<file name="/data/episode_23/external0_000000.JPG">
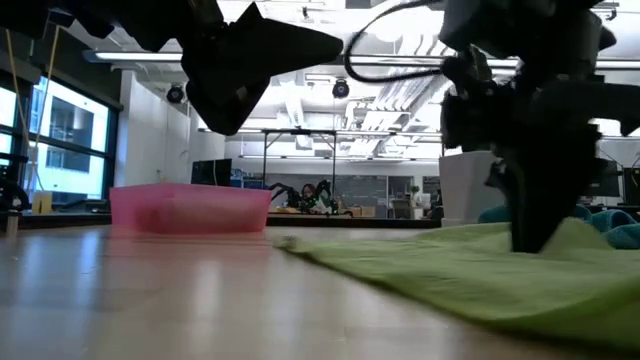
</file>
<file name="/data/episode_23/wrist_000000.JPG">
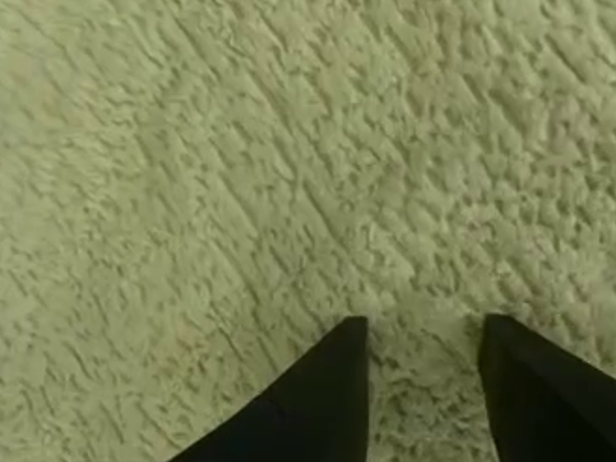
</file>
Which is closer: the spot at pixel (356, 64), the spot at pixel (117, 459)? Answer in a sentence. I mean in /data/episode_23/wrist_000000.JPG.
When the spot at pixel (356, 64) and the spot at pixel (117, 459) are compared by distance to the camera, the closer is the spot at pixel (356, 64).
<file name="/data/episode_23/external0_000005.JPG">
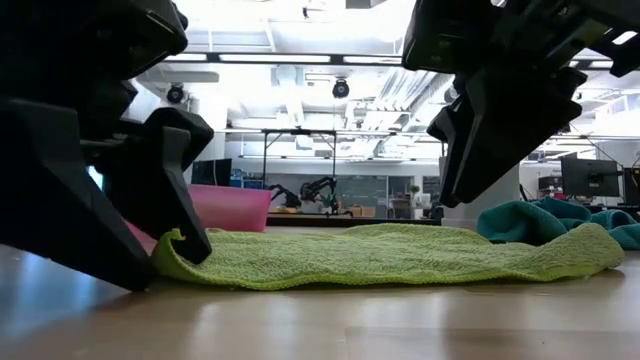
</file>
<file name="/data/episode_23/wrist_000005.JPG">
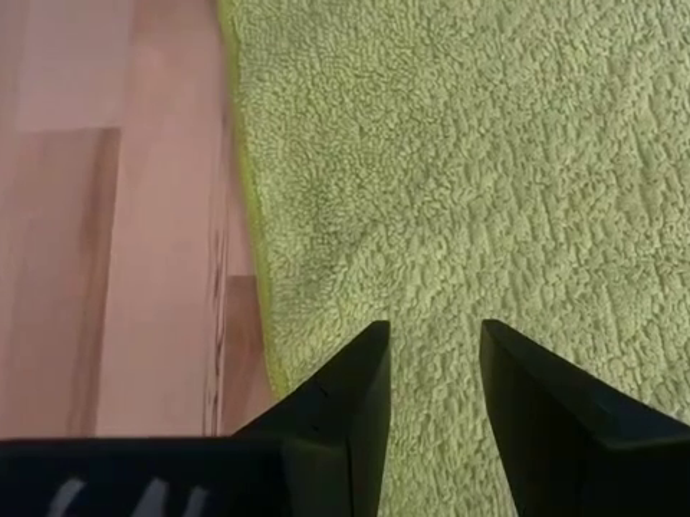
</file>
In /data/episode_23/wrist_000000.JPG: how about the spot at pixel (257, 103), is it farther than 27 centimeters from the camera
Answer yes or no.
No
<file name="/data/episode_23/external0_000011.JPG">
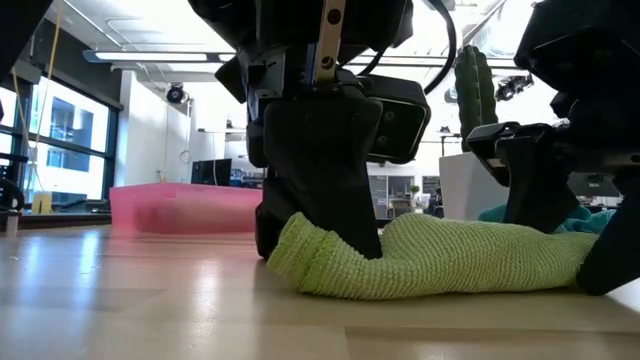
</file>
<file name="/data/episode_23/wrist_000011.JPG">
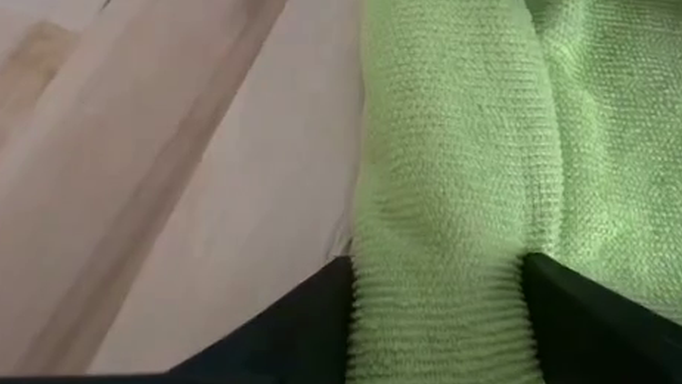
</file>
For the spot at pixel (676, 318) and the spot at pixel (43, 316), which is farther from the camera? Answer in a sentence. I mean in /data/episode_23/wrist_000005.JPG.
From the camera's viewpoint, the farther of the spot at pixel (676, 318) and the spot at pixel (43, 316) is the spot at pixel (43, 316).
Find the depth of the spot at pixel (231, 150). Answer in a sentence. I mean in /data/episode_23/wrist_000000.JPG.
The range from the camera to the spot at pixel (231, 150) is 11.3 centimeters.
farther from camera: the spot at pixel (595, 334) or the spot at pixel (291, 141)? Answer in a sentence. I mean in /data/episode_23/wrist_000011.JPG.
Ranking the spot at pixel (595, 334) and the spot at pixel (291, 141) by depth, the farther comes out as the spot at pixel (291, 141).
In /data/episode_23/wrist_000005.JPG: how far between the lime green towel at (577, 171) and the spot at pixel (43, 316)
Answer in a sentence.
Measured in 3D, the distance from the lime green towel at (577, 171) to the spot at pixel (43, 316) is 18.8 centimeters.
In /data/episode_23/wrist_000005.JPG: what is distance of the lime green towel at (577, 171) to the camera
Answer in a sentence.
The distance from the camera to the lime green towel at (577, 171) comes out to 14.5 centimeters.
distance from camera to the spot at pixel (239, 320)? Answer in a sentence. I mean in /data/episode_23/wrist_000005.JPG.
The spot at pixel (239, 320) appears at a camera distance of 15.9 centimeters.
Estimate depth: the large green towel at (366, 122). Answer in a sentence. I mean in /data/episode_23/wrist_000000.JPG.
In camera coordinates, the large green towel at (366, 122) has a depth of 10.5 centimeters.
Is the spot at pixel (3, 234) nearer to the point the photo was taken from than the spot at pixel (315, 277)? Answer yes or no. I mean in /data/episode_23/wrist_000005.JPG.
No
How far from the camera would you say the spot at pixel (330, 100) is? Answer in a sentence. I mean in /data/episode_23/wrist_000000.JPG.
Measured from the camera, the spot at pixel (330, 100) is 10.7 centimeters away.
